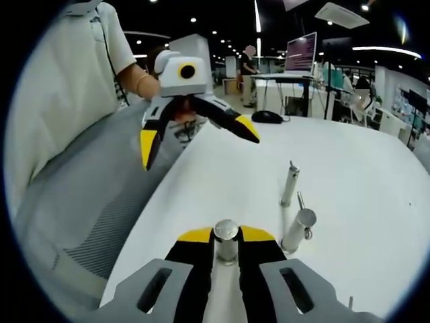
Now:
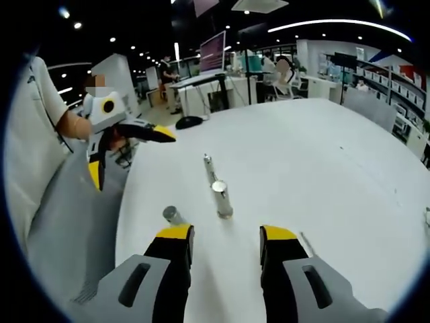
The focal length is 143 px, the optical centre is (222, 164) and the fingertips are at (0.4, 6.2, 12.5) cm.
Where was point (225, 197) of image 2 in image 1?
[309, 236]
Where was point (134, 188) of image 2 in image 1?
[187, 166]
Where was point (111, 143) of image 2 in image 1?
[177, 114]
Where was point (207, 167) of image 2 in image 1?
[289, 180]
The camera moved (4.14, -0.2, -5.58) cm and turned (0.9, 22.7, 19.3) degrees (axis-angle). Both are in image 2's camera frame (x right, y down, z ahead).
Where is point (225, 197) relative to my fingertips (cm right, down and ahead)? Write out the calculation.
Same point in image 1: (309, 236)
Lens distortion: too large to triangulate
Estimated depth ≈ 17.8 cm
Right of the camera = (x - centre x) · depth / focal length = (225 - 222) · 17.8 / 143 = 0.4 cm
Down from the camera = (y - centre y) · depth / focal length = (197 - 164) · 17.8 / 143 = 4.1 cm
From the fingertips = (right, down, depth) - fingertips = (0.4, 4.1, 17.8) - (0.4, 6.2, 12.5) = (0.0, -2.1, 5.3) cm
If I closed now, would that point be between the fingertips? no
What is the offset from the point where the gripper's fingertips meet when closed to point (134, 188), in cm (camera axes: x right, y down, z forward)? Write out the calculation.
Same point in image 1: (187, 166)
Lens distortion: too large to triangulate
Estimated depth ≈ 28.8 cm
Right of the camera ≈ -20.7 cm
Down from the camera ≈ 5.6 cm
From the fingertips = (right, down, depth) - fingertips = (-20.7, 5.6, 28.8) - (0.4, 6.2, 12.5) = (-21.1, -0.6, 16.3) cm
If I closed now, would that point be between the fingertips? no
